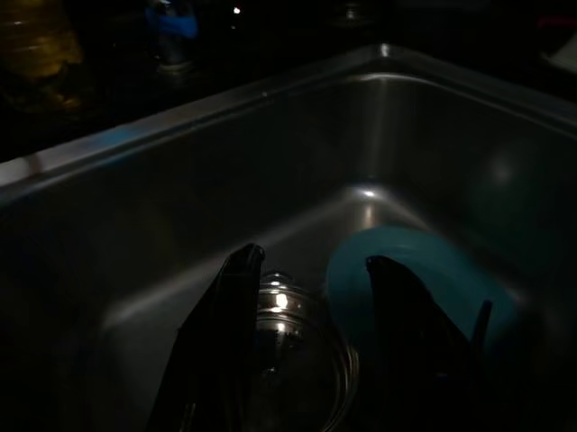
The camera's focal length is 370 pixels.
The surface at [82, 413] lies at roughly 32.8 centimetres from the camera.
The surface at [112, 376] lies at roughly 35.8 centimetres from the camera.
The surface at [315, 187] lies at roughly 48.4 centimetres from the camera.
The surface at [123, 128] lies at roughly 33.6 centimetres from the camera.
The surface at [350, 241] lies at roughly 42.9 centimetres from the camera.
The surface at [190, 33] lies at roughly 32.6 centimetres from the camera.
